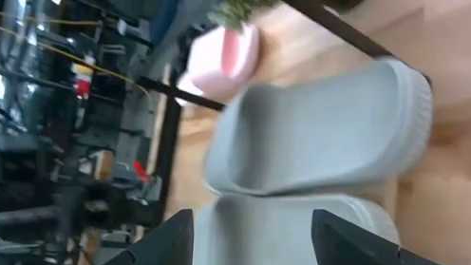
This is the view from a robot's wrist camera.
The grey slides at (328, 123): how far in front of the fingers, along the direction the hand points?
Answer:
Roughly 12.4 centimetres ahead of the tips.
